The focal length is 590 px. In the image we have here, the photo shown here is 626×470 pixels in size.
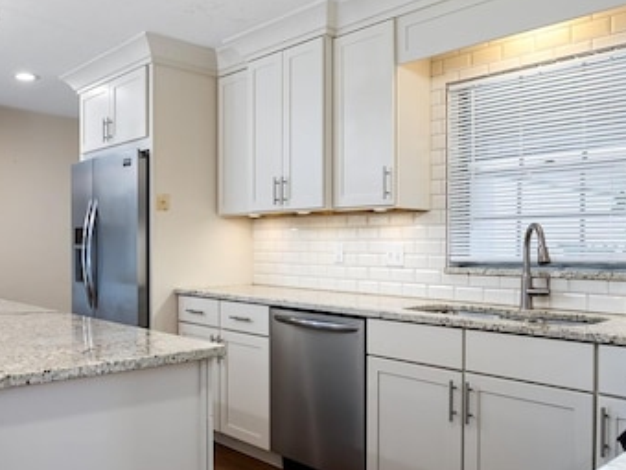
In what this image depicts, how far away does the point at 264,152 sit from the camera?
3.51 metres

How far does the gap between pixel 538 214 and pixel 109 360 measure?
2.14 meters

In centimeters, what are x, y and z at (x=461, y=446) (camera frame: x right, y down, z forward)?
(55, 81, 237)

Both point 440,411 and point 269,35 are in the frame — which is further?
point 269,35

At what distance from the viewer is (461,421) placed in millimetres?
2370

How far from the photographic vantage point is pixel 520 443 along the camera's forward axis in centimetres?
222

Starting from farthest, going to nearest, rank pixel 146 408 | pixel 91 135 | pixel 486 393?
pixel 91 135 → pixel 486 393 → pixel 146 408

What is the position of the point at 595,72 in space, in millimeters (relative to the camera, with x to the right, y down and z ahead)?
(1145, -670, 2656)

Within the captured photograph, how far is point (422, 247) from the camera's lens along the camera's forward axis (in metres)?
3.17

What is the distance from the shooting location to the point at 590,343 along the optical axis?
2077mm

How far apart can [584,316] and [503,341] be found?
0.49 m

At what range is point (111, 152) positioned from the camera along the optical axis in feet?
12.5

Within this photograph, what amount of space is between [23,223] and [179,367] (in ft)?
14.1

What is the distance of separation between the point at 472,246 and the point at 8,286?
4076 millimetres

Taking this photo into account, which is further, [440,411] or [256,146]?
[256,146]

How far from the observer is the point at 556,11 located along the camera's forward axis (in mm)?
2482

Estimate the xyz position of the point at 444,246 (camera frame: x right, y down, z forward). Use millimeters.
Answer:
(636, 56, 3094)

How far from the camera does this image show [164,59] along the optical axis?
352 cm

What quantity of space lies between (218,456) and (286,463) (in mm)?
448

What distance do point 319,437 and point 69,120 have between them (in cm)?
413

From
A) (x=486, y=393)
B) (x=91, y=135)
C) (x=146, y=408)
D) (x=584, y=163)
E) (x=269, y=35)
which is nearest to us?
(x=146, y=408)

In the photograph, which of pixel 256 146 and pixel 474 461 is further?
pixel 256 146

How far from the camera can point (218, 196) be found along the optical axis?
383 cm
